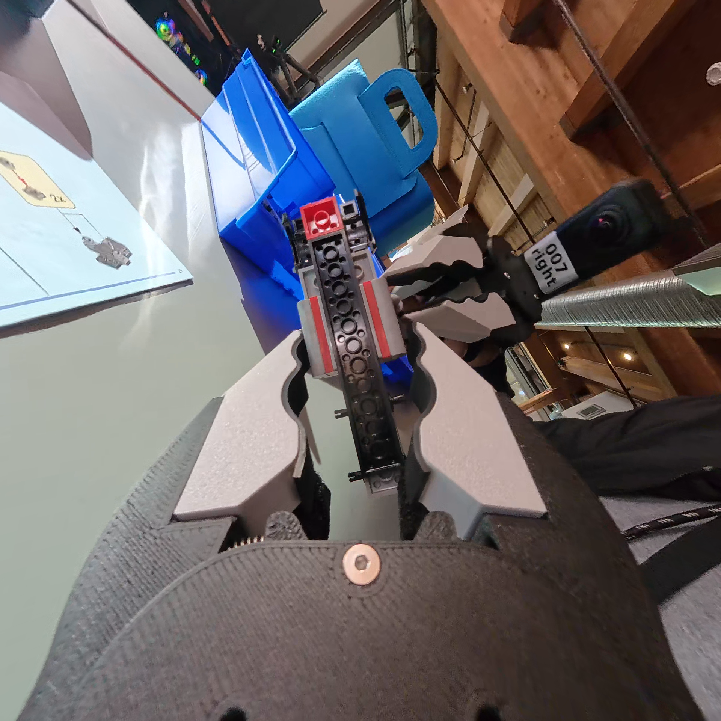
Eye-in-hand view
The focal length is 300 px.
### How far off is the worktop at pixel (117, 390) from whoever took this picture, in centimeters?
Roughly 12.5 centimeters.

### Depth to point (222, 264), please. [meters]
Roughly 0.258 meters.

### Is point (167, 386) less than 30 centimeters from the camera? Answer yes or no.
Yes.

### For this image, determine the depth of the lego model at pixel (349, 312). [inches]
Roughly 4.7 inches.

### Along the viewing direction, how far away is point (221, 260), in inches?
Roughly 10.2 inches.

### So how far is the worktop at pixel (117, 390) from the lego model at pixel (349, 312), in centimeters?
Roughly 10.1 centimeters.

